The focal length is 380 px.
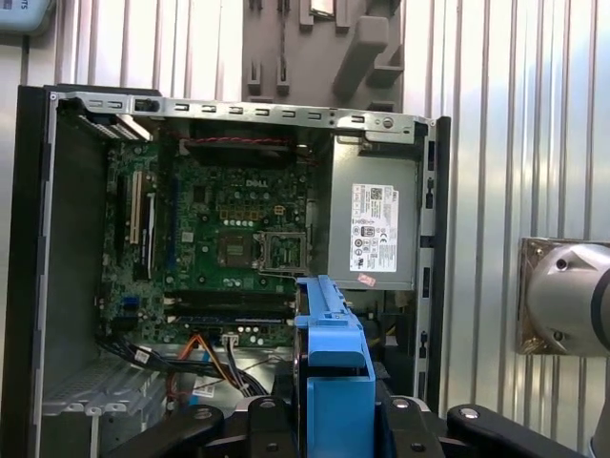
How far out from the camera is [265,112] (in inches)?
12.41

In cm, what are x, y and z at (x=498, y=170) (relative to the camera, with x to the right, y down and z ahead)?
(26.8, -8.9, 51.7)

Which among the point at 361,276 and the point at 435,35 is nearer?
the point at 361,276

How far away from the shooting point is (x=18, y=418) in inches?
11.57

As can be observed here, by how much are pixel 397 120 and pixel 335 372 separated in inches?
10.31

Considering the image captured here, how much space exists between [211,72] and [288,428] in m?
0.480

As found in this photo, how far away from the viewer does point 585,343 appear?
1.478 feet

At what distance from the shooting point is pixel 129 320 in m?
0.445

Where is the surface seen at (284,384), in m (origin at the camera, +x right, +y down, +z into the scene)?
(-0.007, 0.053, 0.135)

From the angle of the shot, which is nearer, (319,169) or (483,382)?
(319,169)

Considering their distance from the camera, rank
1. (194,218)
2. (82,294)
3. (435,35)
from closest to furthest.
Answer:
(82,294) < (194,218) < (435,35)

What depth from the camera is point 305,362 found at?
0.123m

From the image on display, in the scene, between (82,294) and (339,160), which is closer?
(339,160)

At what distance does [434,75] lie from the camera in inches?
20.13

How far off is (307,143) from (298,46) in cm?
19.3

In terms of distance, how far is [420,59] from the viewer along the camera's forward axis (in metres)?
0.510

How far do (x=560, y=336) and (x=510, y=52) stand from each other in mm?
391

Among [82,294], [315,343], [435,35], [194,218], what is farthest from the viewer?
[435,35]

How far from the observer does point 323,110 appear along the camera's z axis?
0.321 meters

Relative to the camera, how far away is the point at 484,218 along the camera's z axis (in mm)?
515

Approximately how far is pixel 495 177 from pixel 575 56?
212 millimetres

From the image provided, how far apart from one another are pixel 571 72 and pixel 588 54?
37mm

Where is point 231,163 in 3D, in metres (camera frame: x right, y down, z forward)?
(-0.077, -0.075, 0.402)
